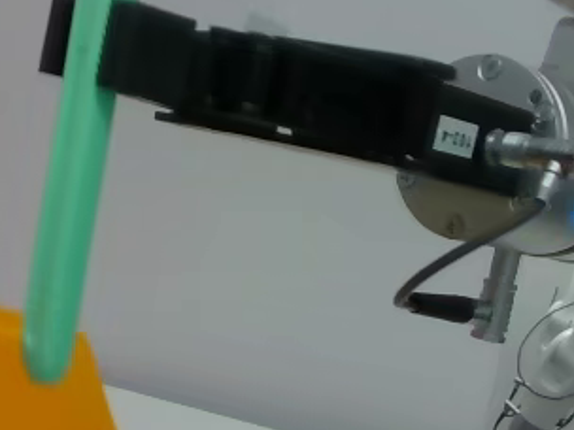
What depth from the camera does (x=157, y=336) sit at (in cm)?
83.1

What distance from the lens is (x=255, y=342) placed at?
0.82 metres

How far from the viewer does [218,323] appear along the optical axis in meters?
0.82

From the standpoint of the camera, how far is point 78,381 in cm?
45.0

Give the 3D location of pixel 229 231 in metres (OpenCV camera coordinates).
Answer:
(-0.041, 0.011, 0.817)

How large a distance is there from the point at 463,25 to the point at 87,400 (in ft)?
1.42

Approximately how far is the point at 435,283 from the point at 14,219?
1.016 feet

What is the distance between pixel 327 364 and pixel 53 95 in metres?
0.28

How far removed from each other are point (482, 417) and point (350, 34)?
279mm

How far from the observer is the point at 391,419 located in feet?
2.65

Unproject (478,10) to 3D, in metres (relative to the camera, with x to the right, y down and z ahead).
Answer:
(0.127, -0.136, 0.780)

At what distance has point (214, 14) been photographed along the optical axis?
31.77 inches

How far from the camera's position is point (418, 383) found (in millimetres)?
803

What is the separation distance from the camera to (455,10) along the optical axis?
30.79 inches

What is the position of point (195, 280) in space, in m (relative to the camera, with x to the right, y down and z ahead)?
(-0.066, 0.047, 0.824)

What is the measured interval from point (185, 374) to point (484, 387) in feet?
0.69

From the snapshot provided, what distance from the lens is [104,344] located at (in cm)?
83.7

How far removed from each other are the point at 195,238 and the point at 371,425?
0.596ft
